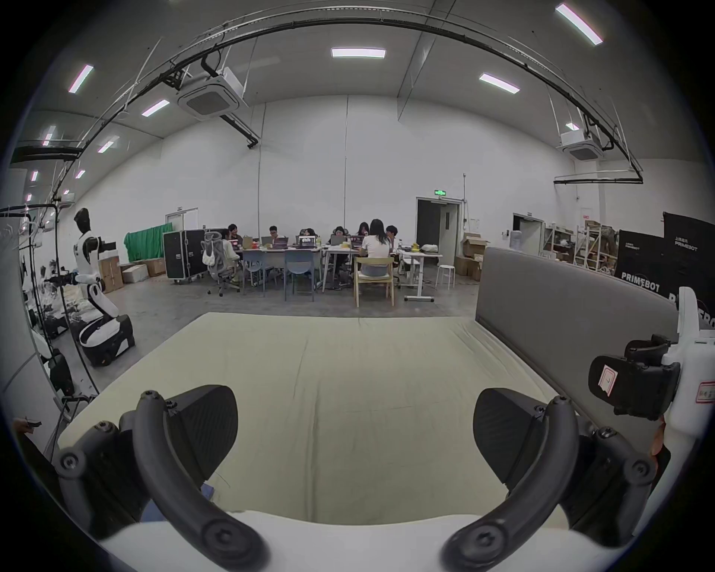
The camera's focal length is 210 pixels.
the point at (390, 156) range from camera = 17.4 feet.
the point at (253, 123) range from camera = 15.7 feet.
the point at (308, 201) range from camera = 18.2 feet.
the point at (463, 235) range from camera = 19.4 feet.
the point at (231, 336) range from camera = 3.4 feet.
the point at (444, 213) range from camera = 20.9 feet.
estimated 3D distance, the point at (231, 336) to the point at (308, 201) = 17.3 feet.
